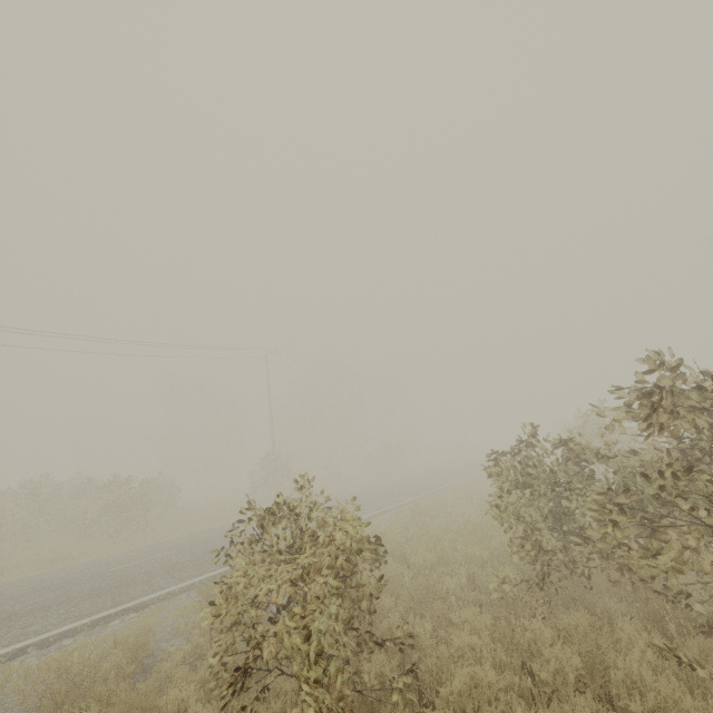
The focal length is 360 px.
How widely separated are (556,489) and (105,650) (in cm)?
827

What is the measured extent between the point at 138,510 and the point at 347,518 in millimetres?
18831

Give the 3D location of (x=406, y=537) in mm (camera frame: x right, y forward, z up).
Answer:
(1521, 10938, -5554)

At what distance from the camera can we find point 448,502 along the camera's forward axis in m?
15.1

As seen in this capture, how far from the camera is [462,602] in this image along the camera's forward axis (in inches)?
256

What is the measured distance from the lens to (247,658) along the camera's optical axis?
14.7 feet

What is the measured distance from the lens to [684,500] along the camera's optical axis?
3.94 m

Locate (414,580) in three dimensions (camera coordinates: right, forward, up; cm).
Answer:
(103, 629, -396)

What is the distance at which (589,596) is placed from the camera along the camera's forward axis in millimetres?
5375

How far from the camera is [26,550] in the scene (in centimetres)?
1636

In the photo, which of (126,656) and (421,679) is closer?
(421,679)

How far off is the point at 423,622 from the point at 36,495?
2267 centimetres

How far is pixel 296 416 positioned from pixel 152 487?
83.1 feet

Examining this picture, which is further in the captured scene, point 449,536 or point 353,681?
point 449,536

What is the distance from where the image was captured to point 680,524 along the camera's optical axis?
4109 mm

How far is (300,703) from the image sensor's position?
3.52 m

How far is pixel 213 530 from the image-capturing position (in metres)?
15.7

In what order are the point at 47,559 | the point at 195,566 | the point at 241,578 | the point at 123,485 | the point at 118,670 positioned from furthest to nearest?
the point at 123,485 → the point at 47,559 → the point at 195,566 → the point at 118,670 → the point at 241,578

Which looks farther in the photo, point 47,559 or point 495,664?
point 47,559

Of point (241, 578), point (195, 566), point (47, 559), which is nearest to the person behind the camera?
point (241, 578)
